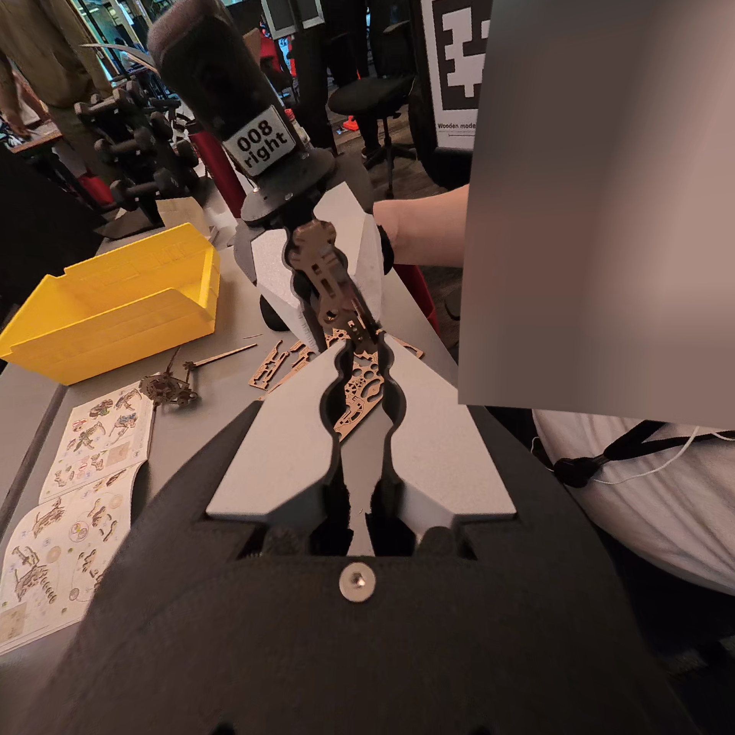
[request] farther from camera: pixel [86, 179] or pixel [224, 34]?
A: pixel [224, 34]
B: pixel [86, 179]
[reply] B
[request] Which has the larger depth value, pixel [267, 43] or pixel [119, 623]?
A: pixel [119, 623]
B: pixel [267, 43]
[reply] B
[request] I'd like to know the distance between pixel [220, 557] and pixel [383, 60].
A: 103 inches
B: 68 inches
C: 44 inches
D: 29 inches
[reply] A
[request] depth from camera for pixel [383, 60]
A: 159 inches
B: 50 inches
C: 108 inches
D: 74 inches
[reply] D
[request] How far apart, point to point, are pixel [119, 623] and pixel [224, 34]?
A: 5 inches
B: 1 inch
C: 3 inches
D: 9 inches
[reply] D
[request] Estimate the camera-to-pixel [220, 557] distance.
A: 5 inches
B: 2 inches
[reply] B
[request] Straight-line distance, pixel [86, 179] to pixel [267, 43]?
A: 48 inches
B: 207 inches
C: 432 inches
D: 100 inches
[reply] D
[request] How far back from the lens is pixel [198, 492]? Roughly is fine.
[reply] 3 inches
